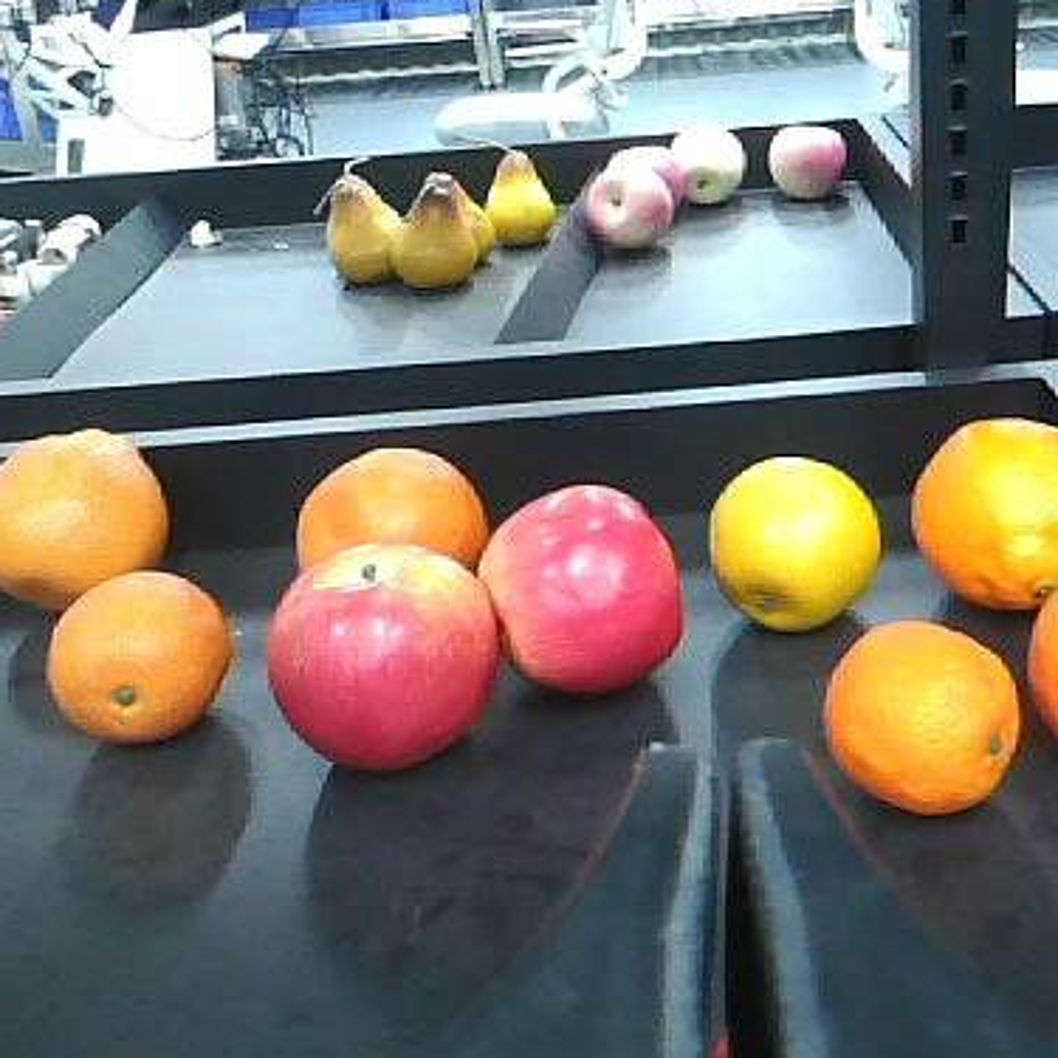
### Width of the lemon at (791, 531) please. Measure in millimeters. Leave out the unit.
81

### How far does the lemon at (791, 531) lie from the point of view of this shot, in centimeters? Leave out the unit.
66.0

